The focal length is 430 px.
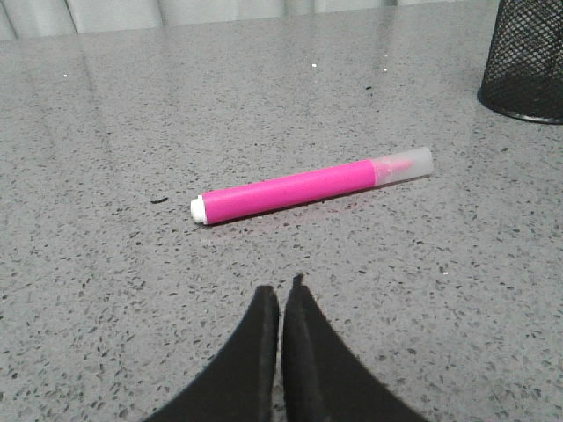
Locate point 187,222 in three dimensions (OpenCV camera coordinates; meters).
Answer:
(-0.048, 0.015, 0.221)

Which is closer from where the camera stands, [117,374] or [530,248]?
[117,374]

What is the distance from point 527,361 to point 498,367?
0.034ft

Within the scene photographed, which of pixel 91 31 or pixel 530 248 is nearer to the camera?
pixel 530 248

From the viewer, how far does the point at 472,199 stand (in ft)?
0.740

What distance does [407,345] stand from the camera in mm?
155

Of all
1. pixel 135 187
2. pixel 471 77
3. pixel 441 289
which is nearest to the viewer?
pixel 441 289

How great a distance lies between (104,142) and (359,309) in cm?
21.4

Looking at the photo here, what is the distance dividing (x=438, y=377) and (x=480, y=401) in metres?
0.014

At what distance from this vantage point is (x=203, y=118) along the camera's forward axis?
1.061ft

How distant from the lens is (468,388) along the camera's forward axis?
14.2 centimetres

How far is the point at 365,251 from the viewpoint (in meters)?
0.197

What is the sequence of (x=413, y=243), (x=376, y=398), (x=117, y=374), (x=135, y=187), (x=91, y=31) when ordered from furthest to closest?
(x=91, y=31), (x=135, y=187), (x=413, y=243), (x=117, y=374), (x=376, y=398)

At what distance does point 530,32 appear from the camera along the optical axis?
10.69 inches

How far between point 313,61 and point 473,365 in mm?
328

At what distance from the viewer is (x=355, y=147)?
277mm

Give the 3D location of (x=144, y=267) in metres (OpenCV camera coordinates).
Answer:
(-0.061, 0.033, 0.195)

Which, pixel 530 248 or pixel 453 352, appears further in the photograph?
pixel 530 248

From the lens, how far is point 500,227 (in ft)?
0.676

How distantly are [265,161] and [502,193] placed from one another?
133mm

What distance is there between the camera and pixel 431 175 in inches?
9.72

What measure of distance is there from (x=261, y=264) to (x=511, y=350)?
100 millimetres

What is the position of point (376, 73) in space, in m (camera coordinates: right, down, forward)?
(0.084, -0.106, 0.383)
